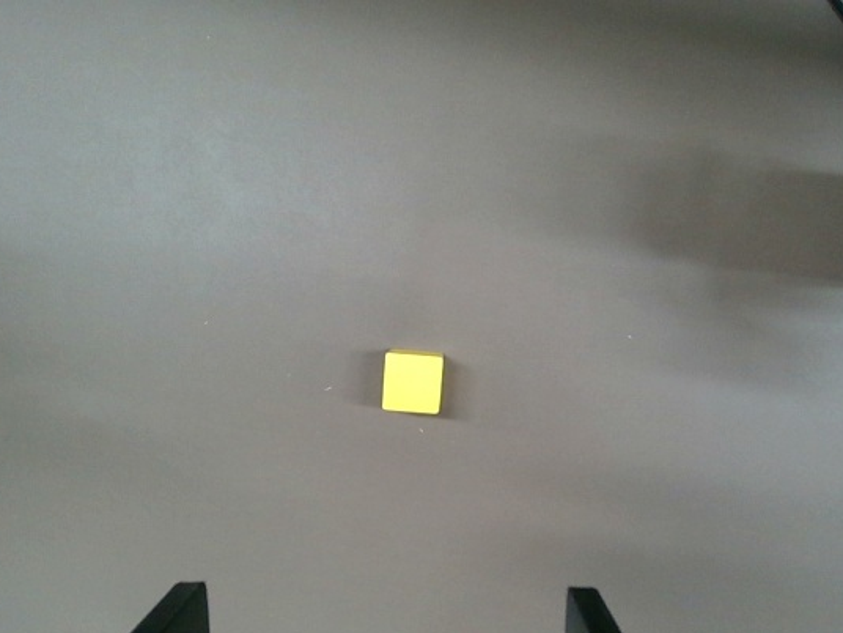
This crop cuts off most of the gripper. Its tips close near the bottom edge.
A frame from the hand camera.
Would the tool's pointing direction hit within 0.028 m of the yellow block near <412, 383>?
Yes

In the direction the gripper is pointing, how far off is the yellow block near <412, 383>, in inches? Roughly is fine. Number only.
14

